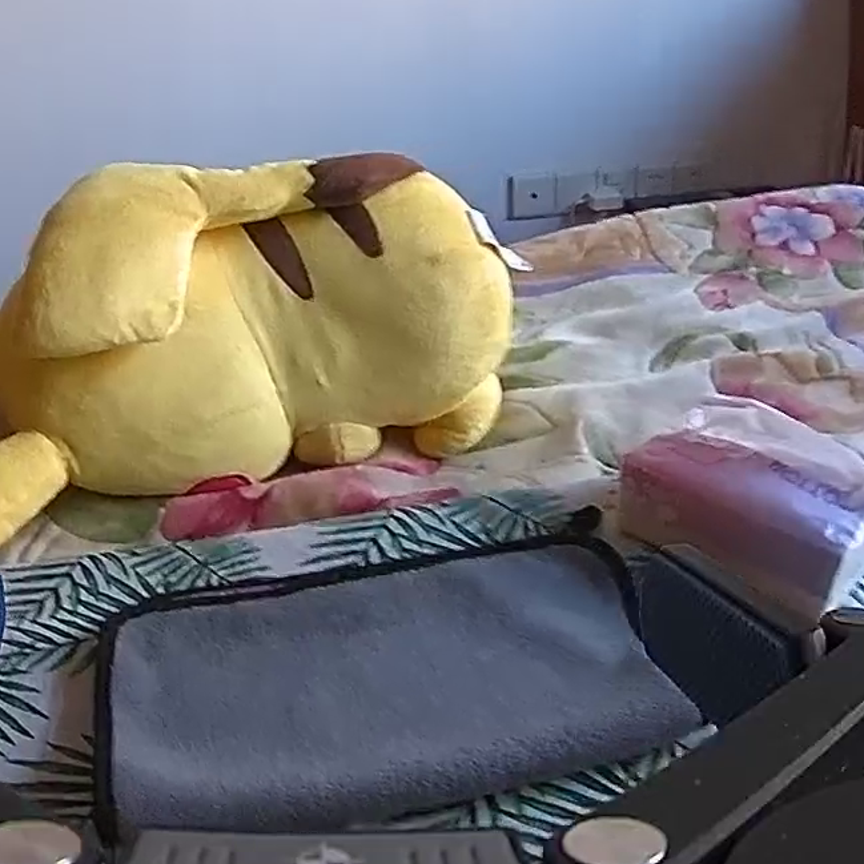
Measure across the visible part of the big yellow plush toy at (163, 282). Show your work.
True span ≈ 22.6 cm
Endpoints: (139, 164), (205, 478)
Span in the image = √((205 − 139)² + (478 − 164)²) = 321 px
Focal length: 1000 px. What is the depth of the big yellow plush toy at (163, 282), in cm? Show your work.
Depth = focal length × true span ÷ span in the image = 1000 × 22.6 ÷ 321 = 70.4 cm
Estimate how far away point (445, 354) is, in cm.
70.9
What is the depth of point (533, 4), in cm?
166.3
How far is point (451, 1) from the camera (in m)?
1.642
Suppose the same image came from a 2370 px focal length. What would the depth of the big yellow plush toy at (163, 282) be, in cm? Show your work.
Depth = focal length × true span ÷ span in the image = 2370 × 22.6 ÷ 321 = 166.9 cm
